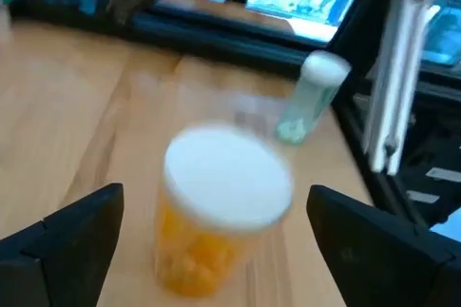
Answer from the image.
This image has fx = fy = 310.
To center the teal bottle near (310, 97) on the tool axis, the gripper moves 70 millimetres to the right and 17 millimetres up.
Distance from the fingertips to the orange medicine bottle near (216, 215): 17 millimetres.
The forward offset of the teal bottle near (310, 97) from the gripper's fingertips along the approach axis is 105 millimetres.
